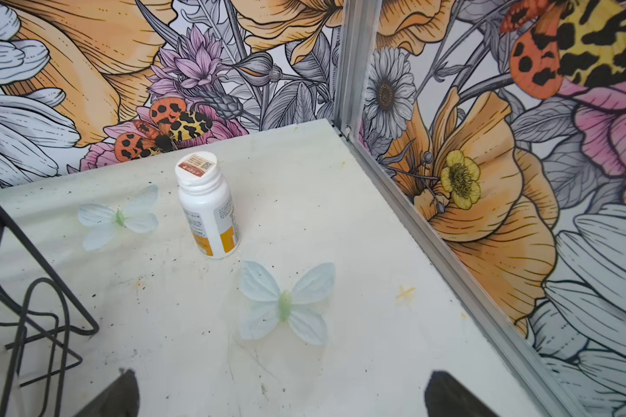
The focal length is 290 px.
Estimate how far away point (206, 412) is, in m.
0.24
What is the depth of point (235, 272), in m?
0.32
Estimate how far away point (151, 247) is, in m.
0.34
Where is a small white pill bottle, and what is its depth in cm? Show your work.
Position in the image: (208, 211)
Edge pixels: (190, 154), (224, 256)
Apparent size = √((224 − 190)² + (256 − 154)²) = 108 px
Real size ≈ 10.9 cm
Depth = focal length × real size / apparent size = 290 × 10.9 / 108 = 29.3 cm
